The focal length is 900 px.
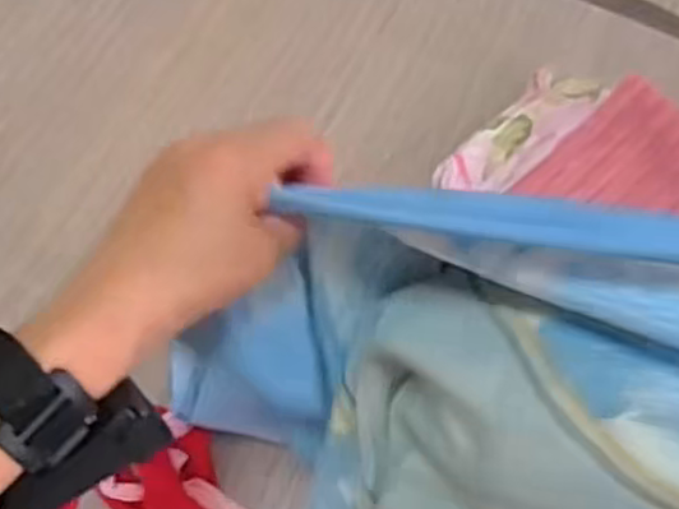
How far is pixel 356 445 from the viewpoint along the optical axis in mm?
494

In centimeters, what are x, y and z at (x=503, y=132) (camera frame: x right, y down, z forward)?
(14.3, -10.9, 80.1)

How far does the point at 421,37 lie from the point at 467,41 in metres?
0.047

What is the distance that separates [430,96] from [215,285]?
539mm

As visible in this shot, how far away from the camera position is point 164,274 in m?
0.363

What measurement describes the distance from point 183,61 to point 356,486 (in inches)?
19.06

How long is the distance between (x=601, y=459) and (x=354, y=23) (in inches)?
25.32

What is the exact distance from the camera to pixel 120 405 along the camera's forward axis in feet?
1.272

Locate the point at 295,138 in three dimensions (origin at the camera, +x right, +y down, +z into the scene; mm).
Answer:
(-20, -51, 393)

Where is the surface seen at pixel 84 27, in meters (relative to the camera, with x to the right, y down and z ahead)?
(-0.251, -0.223, 0.856)

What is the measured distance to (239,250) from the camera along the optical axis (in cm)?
37.8

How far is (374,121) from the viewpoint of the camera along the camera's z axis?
847 millimetres

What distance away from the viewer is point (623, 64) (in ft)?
2.989

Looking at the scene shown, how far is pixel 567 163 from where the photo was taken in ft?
2.481

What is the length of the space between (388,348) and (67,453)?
0.484 feet

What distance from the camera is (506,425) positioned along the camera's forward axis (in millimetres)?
357

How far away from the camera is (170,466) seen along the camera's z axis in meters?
0.675
